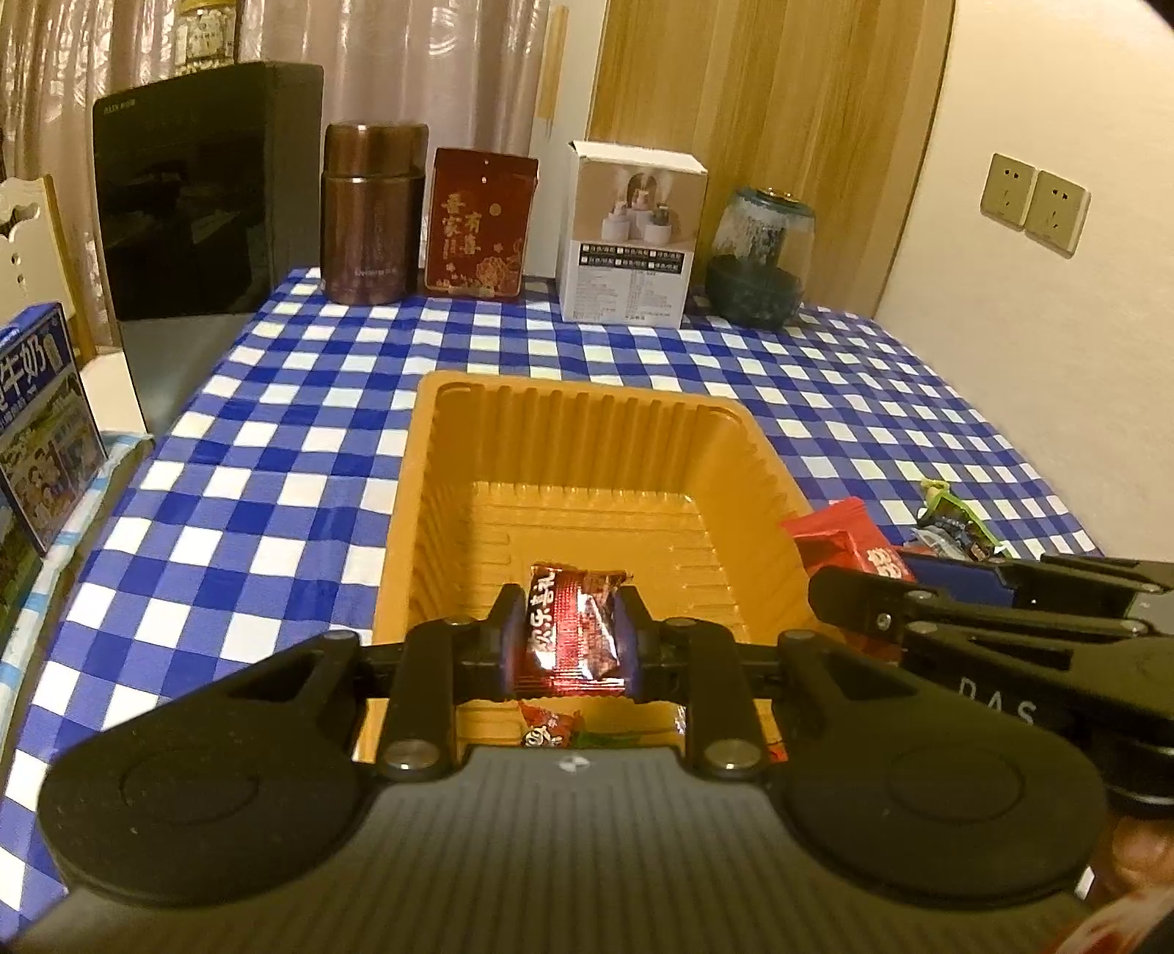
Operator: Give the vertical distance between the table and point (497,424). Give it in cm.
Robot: 3.6
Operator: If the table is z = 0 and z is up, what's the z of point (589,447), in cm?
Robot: 2.4
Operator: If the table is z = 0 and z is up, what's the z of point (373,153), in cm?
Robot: 16.4
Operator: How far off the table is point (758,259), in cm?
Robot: 9.2
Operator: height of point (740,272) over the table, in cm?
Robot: 6.7
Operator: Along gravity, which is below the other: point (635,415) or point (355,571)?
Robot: point (355,571)
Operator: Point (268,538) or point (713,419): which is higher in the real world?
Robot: point (713,419)
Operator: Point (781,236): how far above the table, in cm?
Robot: 12.5
